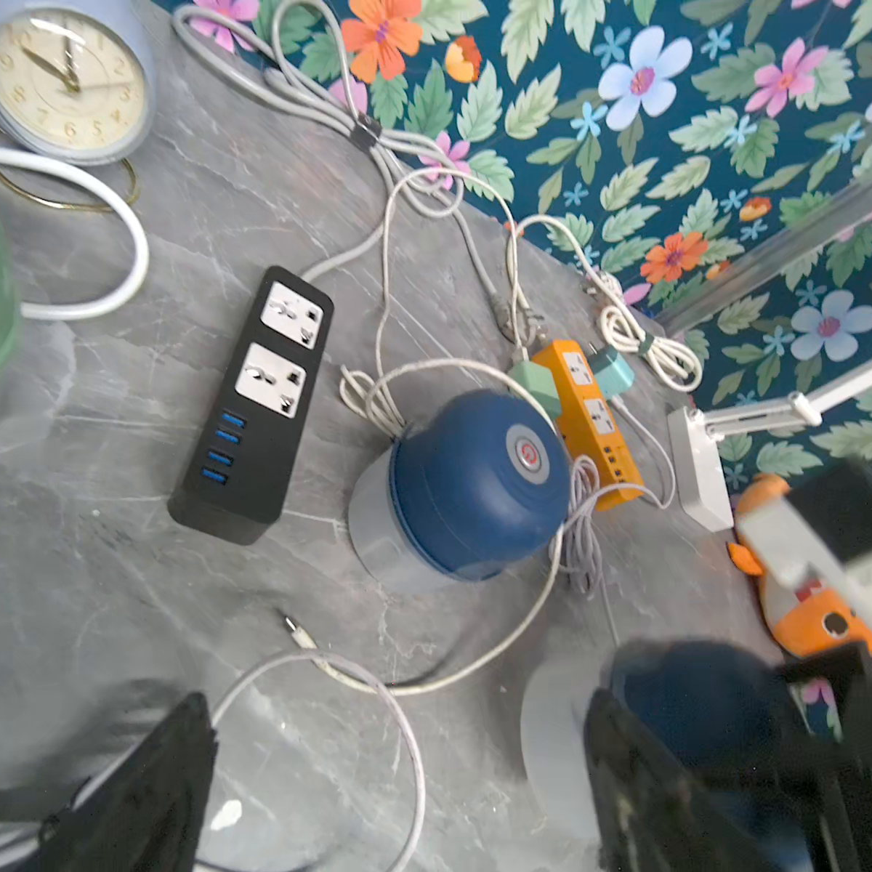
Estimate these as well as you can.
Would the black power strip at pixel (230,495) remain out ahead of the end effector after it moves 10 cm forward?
Yes.
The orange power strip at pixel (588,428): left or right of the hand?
right
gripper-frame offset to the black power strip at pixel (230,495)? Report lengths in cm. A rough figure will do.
left by 8, down by 4 and forward by 13
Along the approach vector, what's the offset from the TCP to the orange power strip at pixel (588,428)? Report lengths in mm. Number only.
348
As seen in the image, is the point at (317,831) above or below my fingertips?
Below.
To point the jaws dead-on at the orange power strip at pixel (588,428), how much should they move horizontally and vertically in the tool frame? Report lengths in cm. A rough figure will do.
right by 17 and down by 11
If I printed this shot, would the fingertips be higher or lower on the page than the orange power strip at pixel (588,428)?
Lower.
